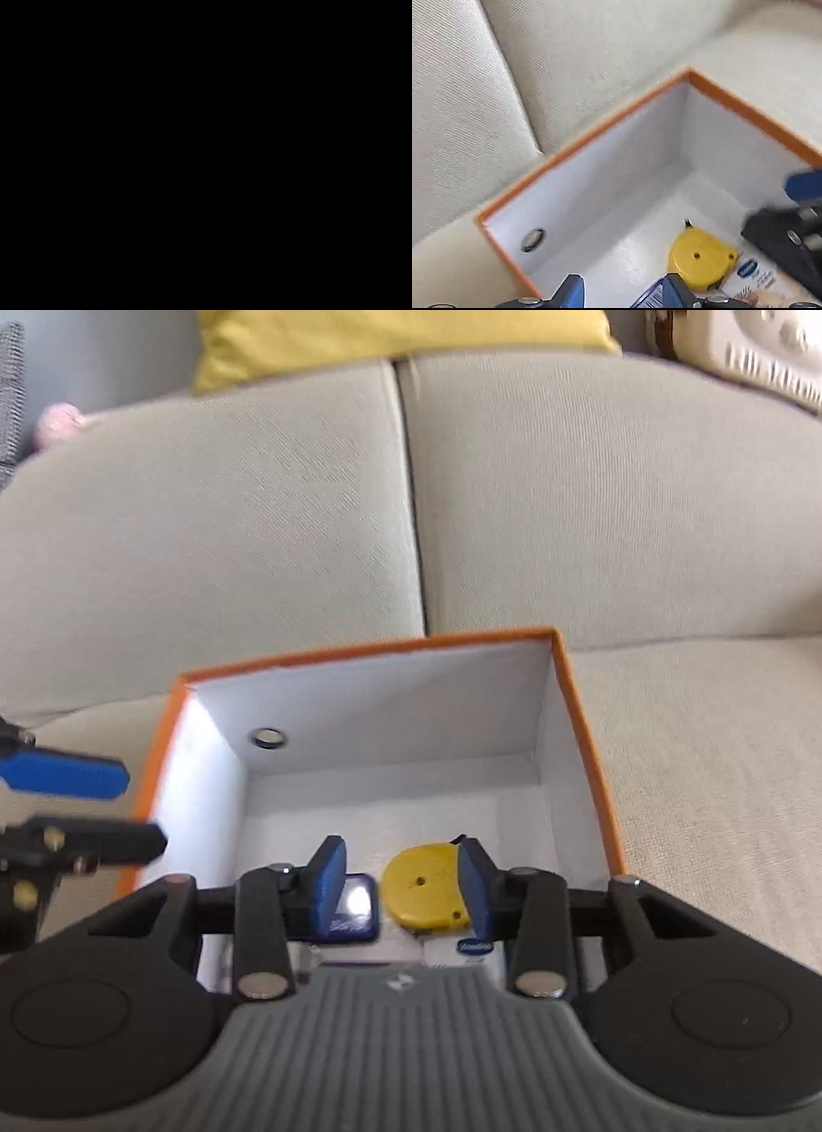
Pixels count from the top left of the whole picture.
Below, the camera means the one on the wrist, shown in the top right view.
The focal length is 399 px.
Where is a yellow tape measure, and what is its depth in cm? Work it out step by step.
Pixel: (701, 260)
Opposite edges: (672, 243), (725, 276)
Size in the image = √((725 - 672)² + (276 - 243)²) = 62 px
Real size ≈ 5.2 cm
Depth = focal length × real size / size in the image = 399 × 5.2 / 62 = 33.5 cm
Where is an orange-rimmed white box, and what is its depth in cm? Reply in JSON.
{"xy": [733, 102], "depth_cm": 30.1}
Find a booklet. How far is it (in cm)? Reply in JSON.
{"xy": [760, 287], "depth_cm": 31.3}
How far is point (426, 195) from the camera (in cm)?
38.0
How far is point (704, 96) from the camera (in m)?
0.32
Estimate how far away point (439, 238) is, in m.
0.38
